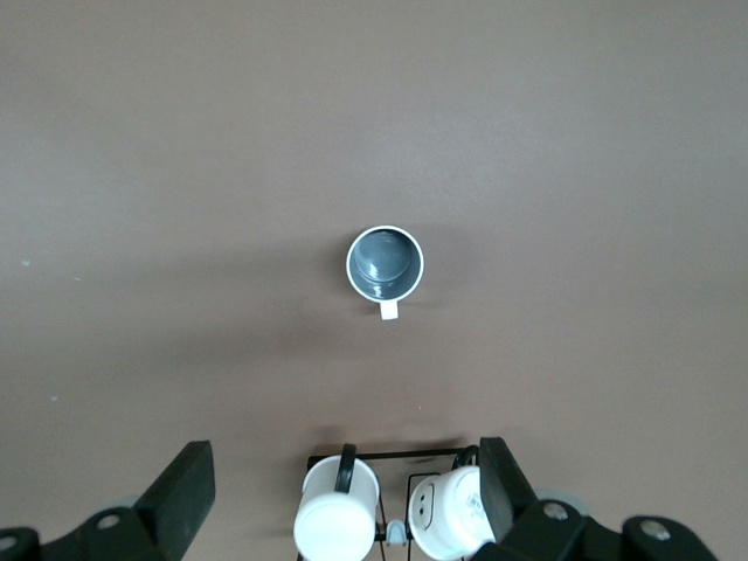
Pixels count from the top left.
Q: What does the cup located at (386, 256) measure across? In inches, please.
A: 3.5in
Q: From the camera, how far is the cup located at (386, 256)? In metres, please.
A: 0.570m
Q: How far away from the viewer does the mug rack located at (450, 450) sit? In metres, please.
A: 0.623m
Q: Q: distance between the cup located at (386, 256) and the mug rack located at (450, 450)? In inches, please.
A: 11.2in
